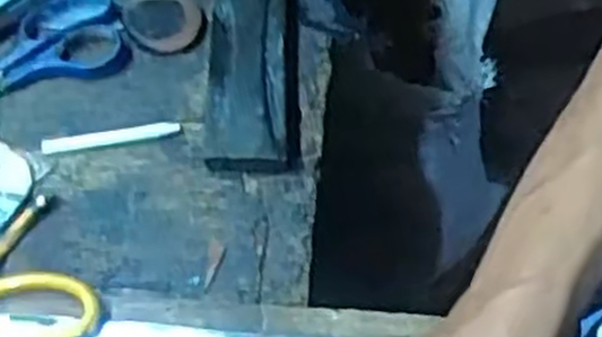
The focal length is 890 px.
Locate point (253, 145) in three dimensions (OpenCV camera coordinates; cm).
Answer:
(-2.9, -1.4, 55.2)

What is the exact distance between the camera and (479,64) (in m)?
0.90

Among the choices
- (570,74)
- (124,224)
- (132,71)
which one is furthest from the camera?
(570,74)

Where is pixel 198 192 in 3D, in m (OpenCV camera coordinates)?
(-0.063, 0.015, 0.550)

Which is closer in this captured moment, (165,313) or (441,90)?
(165,313)

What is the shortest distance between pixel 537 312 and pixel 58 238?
30.7 centimetres

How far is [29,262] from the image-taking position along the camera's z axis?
20.66 inches

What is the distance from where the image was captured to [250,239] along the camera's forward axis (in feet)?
1.74

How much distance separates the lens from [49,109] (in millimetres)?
591

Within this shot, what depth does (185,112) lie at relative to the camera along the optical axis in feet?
1.91

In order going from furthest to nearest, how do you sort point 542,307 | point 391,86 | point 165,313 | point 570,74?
point 570,74 → point 391,86 → point 165,313 → point 542,307

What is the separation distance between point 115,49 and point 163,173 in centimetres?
10.5

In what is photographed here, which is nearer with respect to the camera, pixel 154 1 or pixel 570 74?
pixel 154 1

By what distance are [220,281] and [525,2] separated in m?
1.48

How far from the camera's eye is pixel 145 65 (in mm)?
607

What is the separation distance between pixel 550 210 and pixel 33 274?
0.893 feet

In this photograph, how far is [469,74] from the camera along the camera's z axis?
895mm

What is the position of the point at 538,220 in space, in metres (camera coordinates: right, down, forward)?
(0.097, 0.021, 0.362)

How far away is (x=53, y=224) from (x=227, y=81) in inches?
5.64

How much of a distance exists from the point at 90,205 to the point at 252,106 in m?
0.12

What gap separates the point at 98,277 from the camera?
520mm

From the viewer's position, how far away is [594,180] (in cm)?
35.9

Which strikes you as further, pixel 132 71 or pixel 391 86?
pixel 391 86
